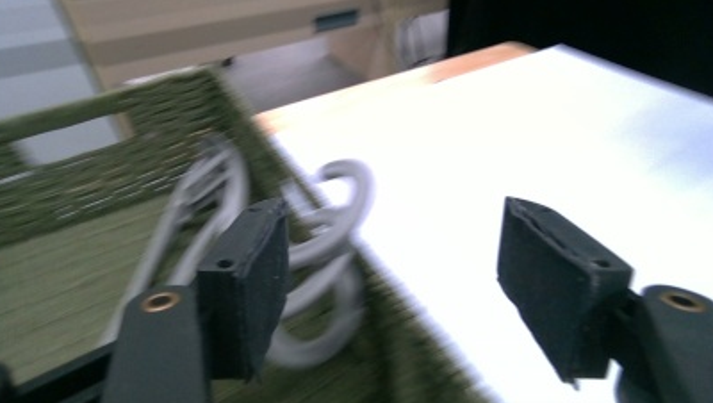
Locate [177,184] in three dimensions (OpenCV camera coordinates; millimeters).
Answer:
(-181, -17, 390)

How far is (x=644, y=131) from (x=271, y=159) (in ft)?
1.574

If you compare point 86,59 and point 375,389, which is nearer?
point 375,389

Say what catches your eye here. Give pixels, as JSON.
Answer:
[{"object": "hangers", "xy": [334, 223]}]

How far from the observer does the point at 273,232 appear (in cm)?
8.9

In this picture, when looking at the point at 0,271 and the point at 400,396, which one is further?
the point at 0,271

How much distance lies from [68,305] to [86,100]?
164 millimetres

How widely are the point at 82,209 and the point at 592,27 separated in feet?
3.897

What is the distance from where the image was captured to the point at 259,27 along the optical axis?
1.426 m

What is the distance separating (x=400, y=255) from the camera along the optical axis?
13.28 inches

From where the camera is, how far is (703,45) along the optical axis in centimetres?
79.9

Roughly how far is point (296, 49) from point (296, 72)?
1.106 feet

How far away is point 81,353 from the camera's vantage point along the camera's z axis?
0.264 metres

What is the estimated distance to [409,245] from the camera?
1.138ft

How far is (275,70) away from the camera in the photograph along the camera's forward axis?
2040 mm

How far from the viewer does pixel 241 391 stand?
248mm

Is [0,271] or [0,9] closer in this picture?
[0,271]

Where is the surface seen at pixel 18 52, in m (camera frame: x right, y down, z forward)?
(-0.935, -0.412, 1.063)
